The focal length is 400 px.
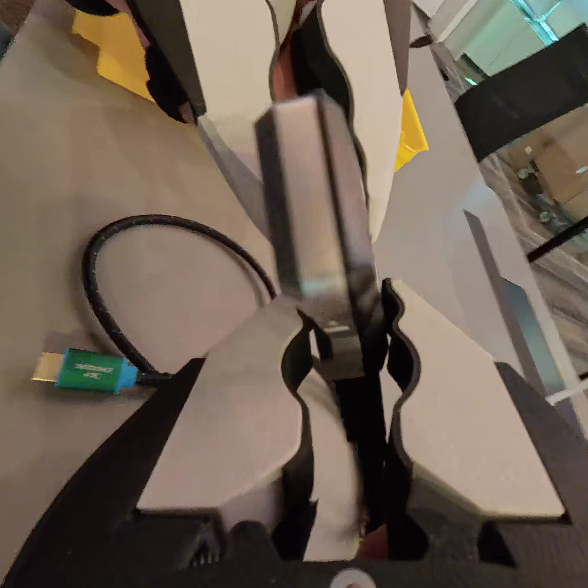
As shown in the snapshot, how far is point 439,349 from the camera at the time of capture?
9.3cm

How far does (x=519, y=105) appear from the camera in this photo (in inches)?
44.10

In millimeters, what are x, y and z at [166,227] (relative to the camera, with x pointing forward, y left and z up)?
(309, 87, 45)

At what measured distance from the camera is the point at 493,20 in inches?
181.16

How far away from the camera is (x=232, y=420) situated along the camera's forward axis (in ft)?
0.259

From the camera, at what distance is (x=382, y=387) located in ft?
1.116

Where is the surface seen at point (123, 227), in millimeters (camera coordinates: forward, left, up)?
(284, 107, 41)

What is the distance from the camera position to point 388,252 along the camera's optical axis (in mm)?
458

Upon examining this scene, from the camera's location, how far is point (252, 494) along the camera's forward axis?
6.5 cm

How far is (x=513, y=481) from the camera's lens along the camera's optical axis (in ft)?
0.199

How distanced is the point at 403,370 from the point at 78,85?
0.348m

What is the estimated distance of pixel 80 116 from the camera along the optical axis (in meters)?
0.323

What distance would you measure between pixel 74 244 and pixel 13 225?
2.9 centimetres

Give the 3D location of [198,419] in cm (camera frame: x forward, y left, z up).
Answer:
(8.0, 1.8, -2.5)
